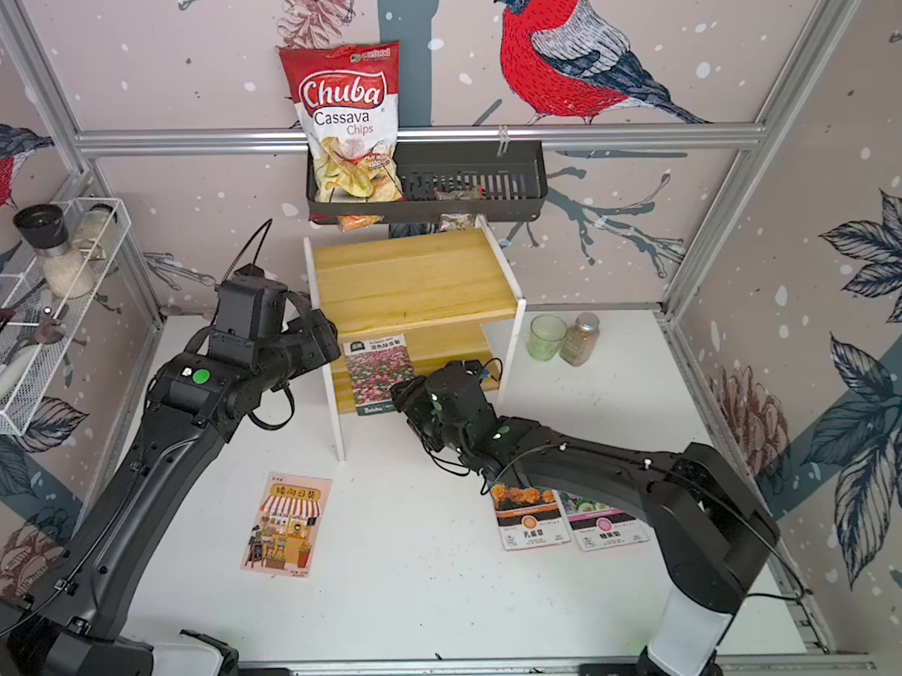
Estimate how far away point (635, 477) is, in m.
0.522
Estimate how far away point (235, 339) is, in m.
0.534
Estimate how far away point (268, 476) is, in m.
0.975
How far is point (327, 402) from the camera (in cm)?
83.8
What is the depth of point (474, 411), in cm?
69.3
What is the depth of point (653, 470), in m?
0.522
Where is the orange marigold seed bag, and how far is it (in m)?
(528, 517), 0.921 m
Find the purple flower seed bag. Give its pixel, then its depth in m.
(601, 528), 0.901 m
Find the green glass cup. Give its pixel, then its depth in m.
(547, 332), 1.139 m
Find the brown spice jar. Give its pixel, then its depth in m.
(580, 341), 1.073 m
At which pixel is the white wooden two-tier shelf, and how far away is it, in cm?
(457, 295), 79.2 cm
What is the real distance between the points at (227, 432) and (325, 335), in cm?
20.3
